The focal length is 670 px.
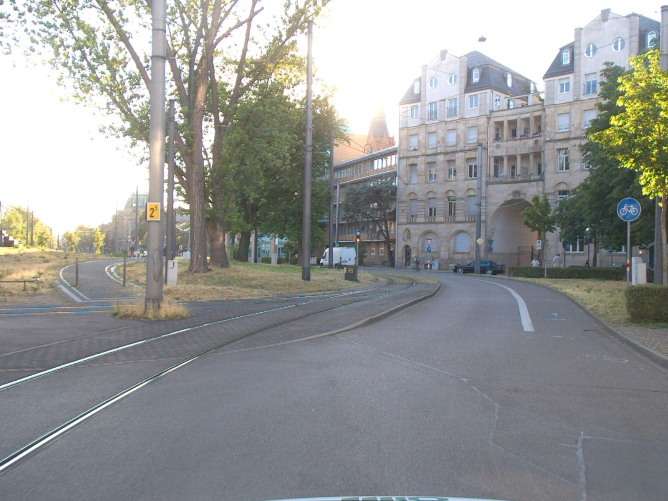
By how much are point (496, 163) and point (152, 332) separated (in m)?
69.4

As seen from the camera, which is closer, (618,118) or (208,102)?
(618,118)

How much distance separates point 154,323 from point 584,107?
62.9 metres

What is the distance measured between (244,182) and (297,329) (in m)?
23.5

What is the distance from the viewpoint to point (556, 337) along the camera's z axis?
1441 cm

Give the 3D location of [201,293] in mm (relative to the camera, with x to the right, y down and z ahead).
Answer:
(-4535, 1414, 23319)

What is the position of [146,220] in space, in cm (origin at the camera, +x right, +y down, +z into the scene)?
(-432, -65, 1574)

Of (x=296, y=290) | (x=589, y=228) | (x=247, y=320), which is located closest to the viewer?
(x=247, y=320)

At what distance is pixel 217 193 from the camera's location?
117 ft

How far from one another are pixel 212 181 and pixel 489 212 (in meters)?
48.4

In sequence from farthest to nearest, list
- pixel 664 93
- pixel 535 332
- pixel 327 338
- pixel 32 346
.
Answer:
1. pixel 664 93
2. pixel 535 332
3. pixel 327 338
4. pixel 32 346

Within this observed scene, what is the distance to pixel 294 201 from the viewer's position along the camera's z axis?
57.8 meters

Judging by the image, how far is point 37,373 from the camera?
8834 millimetres

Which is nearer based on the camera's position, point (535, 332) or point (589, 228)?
point (535, 332)

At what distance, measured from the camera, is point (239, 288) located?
26.1 meters

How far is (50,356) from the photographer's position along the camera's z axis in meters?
10.2

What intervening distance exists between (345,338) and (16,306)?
10.8m

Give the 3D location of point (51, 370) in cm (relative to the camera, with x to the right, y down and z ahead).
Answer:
(-382, 155, 930)

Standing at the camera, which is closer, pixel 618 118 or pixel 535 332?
pixel 535 332

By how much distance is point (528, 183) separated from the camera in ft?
241

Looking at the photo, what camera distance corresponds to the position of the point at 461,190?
7930 centimetres

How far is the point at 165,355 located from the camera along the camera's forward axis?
10570 millimetres

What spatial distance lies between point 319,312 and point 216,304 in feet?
13.2
